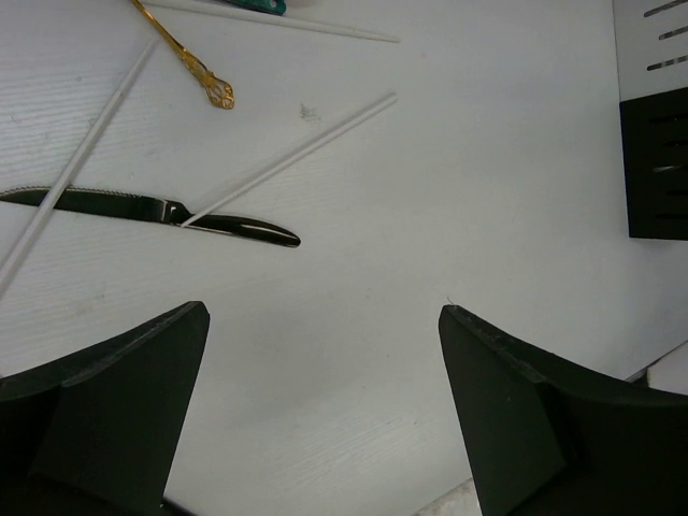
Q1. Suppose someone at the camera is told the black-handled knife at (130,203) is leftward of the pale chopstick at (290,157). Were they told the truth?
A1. yes

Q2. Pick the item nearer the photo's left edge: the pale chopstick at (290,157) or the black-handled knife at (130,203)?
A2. the black-handled knife

